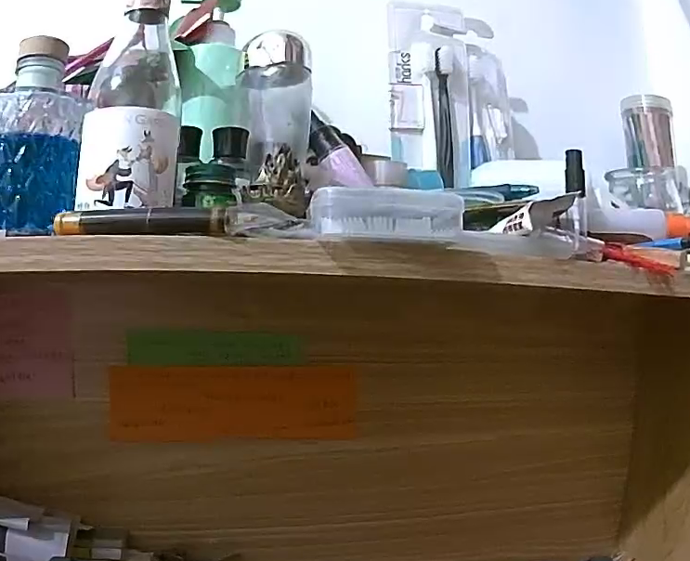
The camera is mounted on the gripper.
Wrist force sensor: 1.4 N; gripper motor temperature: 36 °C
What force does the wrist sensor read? 1.4 N
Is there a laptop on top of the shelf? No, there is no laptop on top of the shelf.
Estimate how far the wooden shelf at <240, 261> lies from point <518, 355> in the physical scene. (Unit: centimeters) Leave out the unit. 35.8
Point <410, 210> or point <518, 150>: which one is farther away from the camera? point <518, 150>
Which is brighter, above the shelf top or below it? Above the shelf top
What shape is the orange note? Rectangular
